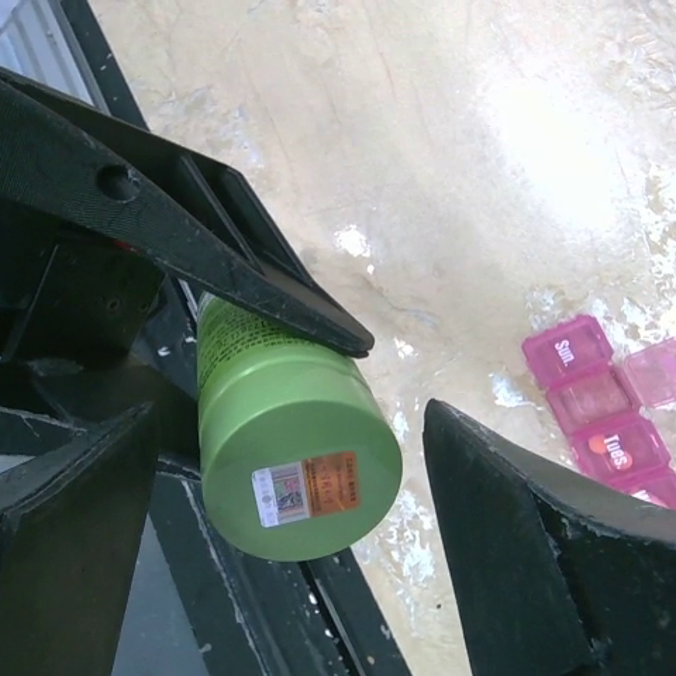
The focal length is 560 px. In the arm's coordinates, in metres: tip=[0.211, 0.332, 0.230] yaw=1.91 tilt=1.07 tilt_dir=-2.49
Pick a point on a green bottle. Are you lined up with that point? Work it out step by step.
Green bottle: at (300, 447)
Spot straight below the gripper: (289, 413)
Gap right in the image ≈ 0.012 m
Gap up in the image ≈ -0.007 m
Image right, in the arm's axes = (cos(yaw), sin(yaw)) = (cos(1.91), sin(1.91)) = (-0.333, 0.943)
Image up, in the arm's axes = (-sin(yaw), cos(yaw)) = (-0.943, -0.333)
Move = gap right × image right + gap up × image up = 0.012 × (-0.333, 0.943) + (-0.007) × (-0.943, -0.333) = (0.003, 0.014) m
Goal = tip + move = (0.211, 0.332) + (0.003, 0.014) = (0.214, 0.346) m
Distance to move = √(0.003² + 0.014²) = 0.014 m
Lined up (within 0.02 m)? 0.014 < 0.02, so yes
